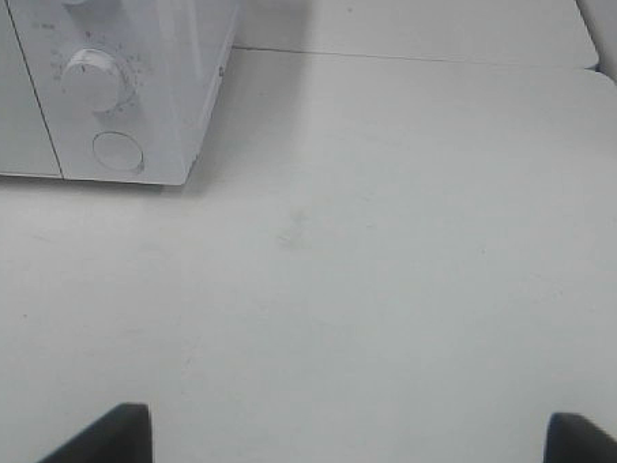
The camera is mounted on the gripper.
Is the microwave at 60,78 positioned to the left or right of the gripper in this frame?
My answer: left.

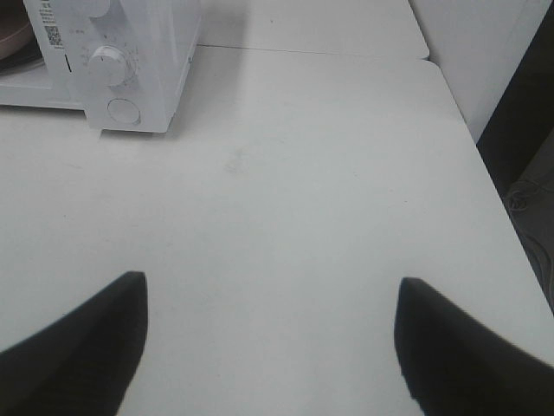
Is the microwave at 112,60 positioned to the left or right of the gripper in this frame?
My answer: left.

